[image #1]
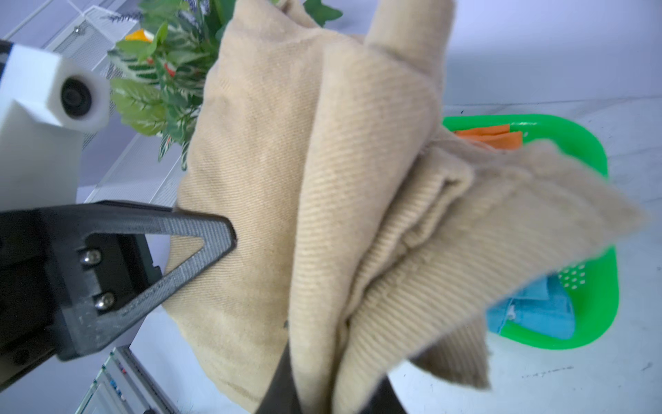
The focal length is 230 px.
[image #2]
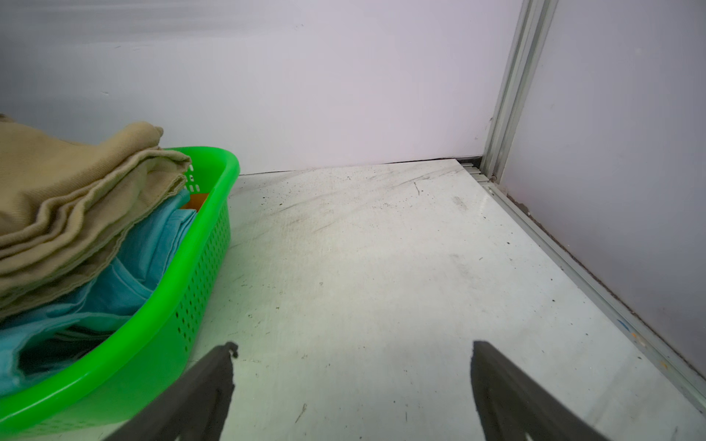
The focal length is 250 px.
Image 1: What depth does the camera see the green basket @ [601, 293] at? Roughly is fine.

Around 22 centimetres.

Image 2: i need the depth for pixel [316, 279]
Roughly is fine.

I'd say 27 centimetres.

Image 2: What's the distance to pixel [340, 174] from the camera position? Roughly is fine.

45 centimetres from the camera.

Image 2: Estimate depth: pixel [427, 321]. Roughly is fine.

23 centimetres.

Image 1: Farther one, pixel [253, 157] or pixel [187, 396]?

Pixel [187, 396], it's more distant.

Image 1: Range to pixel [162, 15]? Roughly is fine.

Pixel [162, 15] sits about 27 centimetres away.

